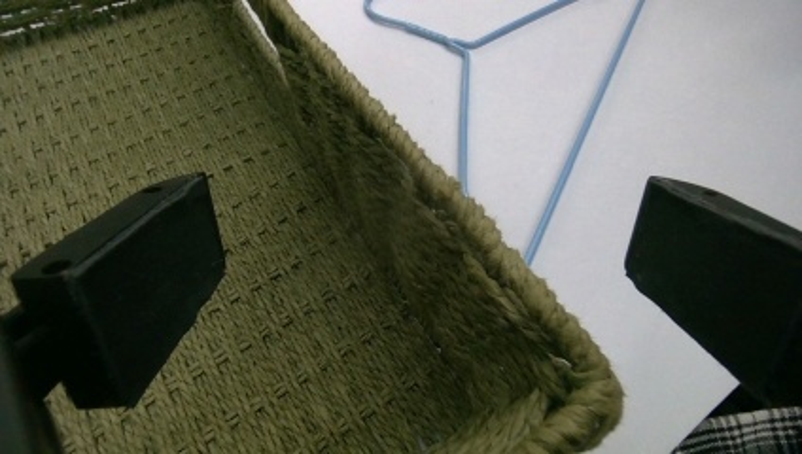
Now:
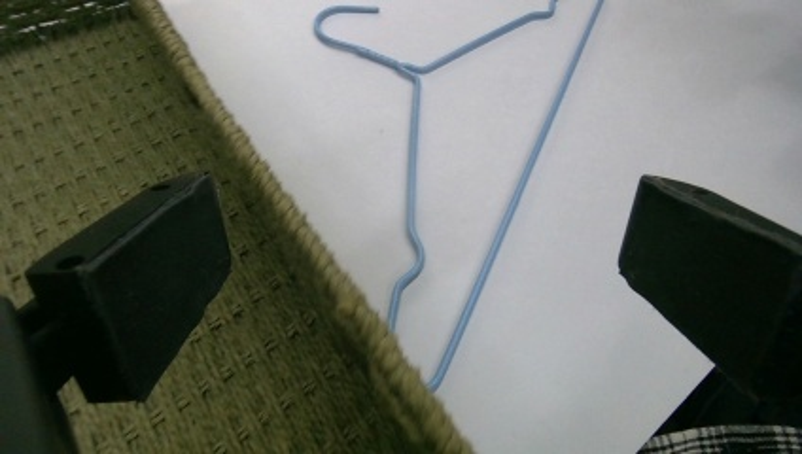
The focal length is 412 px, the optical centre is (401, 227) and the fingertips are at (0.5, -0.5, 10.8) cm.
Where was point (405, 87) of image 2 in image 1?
[455, 62]
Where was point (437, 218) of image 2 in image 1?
[487, 186]
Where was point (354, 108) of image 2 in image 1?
[405, 80]
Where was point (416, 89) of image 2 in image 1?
[465, 63]
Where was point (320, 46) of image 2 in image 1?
[370, 23]
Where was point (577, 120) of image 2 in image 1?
[630, 92]
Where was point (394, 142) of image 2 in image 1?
[444, 112]
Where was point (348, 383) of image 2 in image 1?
[405, 333]
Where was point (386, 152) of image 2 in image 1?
[437, 121]
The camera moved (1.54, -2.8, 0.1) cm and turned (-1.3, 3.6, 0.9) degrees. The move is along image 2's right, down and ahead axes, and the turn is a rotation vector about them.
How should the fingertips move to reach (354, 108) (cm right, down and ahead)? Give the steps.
In image 1: (405, 80)
Lens distortion: small
Corrected for the turn = (405, 80) rotated by (1.3, -3.6, -0.9) degrees = (377, 69)
Shift in y = 69 − 108 = -39 px
Pixels from centre = 69 − 227 = -158 px
Depth = (focal length × move down − pixels from centre × move ahead) / shift = (412 × (-2.8) − (-158) × 0.1) / (-39) = (-1153.6 − (-15.8)) / (-39) = -1137.8 / (-39) = 29.2 cm
Right of the camera = (x − centre x) × depth / focal length = (354 − 401) × 29.2 / 412 = -3.3 cm
Down from the camera = (y − centre y) × depth / focal length = (108 − 227) × 29.2 / 412 = -8.4 cm
From the fingertips = (right, down, depth) − fingertips = (-3.3, -8.4, 29.2) − (0.5, -0.5, 10.8) = (-3.8, -7.9, 18.4) cm
Between the fingers? no
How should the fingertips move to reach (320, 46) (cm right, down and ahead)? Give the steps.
In image 1: (370, 23)
Lens distortion: small
Corrected for the turn = (370, 23) rotated by (1.3, -3.6, -0.9) degrees = (340, 10)
Shift in y = 10 − 46 = -36 px
Pixels from centre = 10 − 227 = -217 px
Depth = (focal length × move down − pixels from centre × move ahead) / shift = (412 × (-2.8) − (-217) × 0.1) / (-36) = (-1153.6 − (-21.7)) / (-36) = -1131.9 / (-36) = 31.4 cm
Right of the camera = (x − centre x) × depth / focal length = (320 − 401) × 31.4 / 412 = -6.2 cm
Down from the camera = (y − centre y) × depth / focal length = (46 − 227) × 31.4 / 412 = -13.8 cm
From the fingertips = (right, down, depth) − fingertips = (-6.2, -13.8, 31.4) − (0.5, -0.5, 10.8) = (-6.7, -13.3, 20.6) cm
Between the fingers? no
